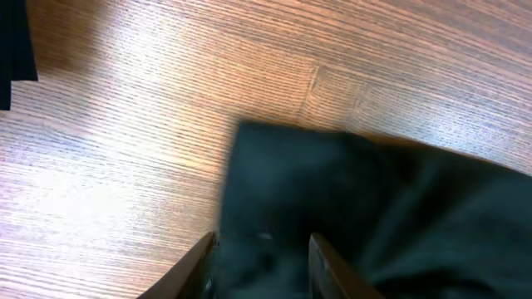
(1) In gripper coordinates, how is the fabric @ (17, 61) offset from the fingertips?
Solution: Roughly 134 mm to the left, 52 mm up and 81 mm forward.
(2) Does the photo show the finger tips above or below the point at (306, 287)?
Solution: The finger tips appear above the point at (306, 287) in the photo.
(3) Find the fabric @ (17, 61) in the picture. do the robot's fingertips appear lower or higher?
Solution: The robot's fingertips are lower in the picture.
